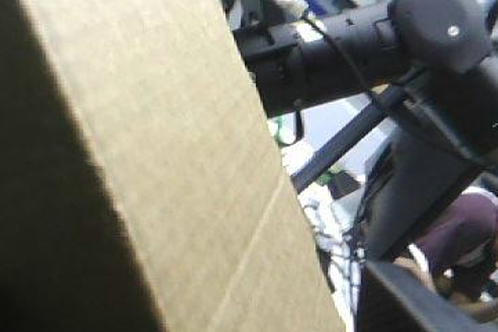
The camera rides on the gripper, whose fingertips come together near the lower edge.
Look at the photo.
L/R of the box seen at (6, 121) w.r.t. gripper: Left.
